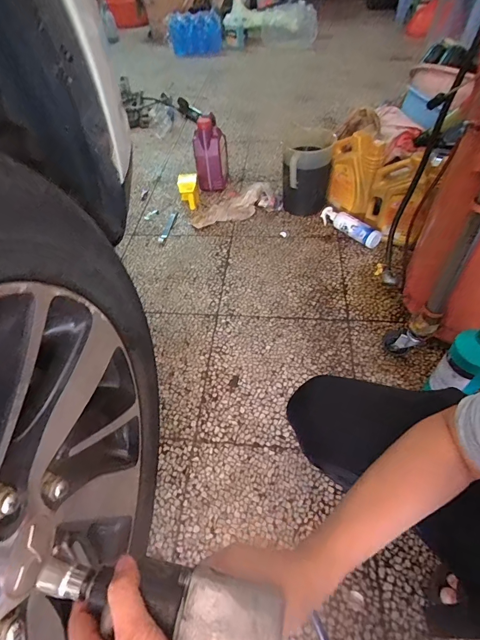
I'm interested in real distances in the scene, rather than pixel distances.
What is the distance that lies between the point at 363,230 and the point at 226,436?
0.821m

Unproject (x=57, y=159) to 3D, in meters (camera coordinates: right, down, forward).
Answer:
(-0.245, -0.216, 0.475)

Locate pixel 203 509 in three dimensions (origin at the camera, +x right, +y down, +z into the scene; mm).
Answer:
(-77, 396, 741)

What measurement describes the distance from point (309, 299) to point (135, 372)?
70.2 cm

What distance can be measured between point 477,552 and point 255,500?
41.6 cm

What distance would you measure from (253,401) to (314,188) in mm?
801

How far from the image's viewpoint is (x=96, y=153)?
435 millimetres

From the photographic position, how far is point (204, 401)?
0.896 metres

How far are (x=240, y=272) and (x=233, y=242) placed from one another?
0.153 metres

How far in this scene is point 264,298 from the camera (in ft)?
3.615

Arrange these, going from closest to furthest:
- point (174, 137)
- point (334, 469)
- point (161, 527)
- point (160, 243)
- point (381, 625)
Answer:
point (334, 469)
point (381, 625)
point (161, 527)
point (160, 243)
point (174, 137)

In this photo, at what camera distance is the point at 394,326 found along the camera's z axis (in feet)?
3.314

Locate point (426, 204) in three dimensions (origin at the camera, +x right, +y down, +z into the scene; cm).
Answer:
(54.4, -33.7, 103.5)

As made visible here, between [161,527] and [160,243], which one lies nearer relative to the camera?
[161,527]

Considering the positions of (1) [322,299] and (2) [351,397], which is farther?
(1) [322,299]

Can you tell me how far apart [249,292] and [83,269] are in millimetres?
788

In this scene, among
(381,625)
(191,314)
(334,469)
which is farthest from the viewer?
(191,314)

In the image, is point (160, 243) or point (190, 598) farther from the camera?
point (160, 243)

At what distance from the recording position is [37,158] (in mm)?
478

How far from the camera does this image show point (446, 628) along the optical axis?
0.599 m

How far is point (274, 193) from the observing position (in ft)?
4.531

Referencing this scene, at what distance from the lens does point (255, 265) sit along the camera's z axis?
1.203 meters

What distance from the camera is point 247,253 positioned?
4.073 feet
